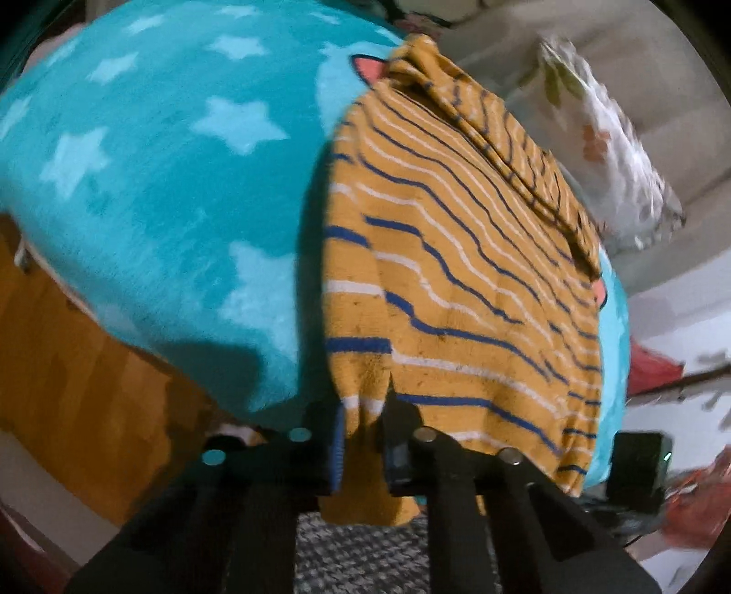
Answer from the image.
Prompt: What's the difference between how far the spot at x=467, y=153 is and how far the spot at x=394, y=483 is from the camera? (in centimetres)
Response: About 15.8 centimetres further away.

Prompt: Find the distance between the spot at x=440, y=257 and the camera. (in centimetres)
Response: About 16.3 centimetres from the camera.

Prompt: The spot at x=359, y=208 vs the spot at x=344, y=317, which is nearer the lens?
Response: The spot at x=344, y=317, I think.

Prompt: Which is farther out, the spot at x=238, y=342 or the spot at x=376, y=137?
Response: The spot at x=376, y=137, I'd say.

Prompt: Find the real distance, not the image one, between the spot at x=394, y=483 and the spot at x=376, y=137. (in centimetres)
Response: Looks like 20.2 centimetres.

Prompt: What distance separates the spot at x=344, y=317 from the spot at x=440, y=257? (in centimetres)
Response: Just about 8.3 centimetres.

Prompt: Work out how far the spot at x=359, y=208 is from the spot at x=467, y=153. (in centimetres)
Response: That's roughly 15.5 centimetres.

